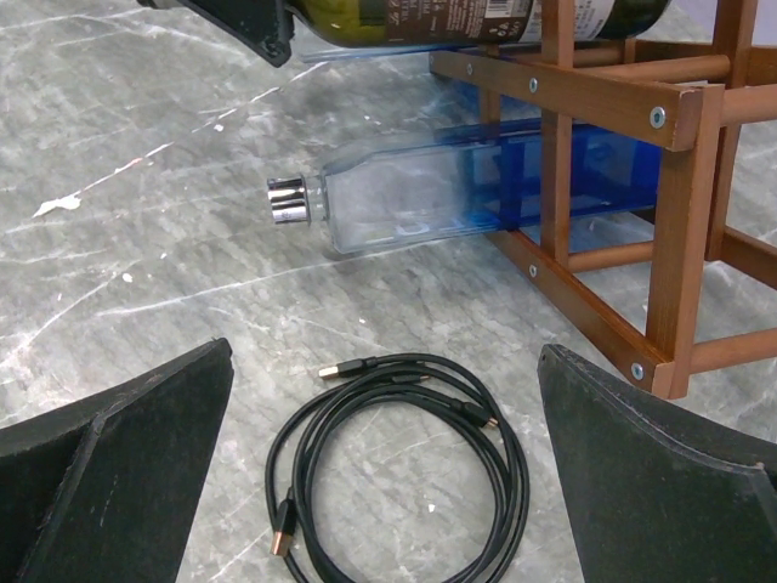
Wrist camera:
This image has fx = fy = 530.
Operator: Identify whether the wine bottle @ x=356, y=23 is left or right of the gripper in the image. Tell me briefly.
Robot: From what I can see, left.
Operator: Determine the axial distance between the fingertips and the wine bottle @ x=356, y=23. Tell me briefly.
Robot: 205mm along the approach axis.
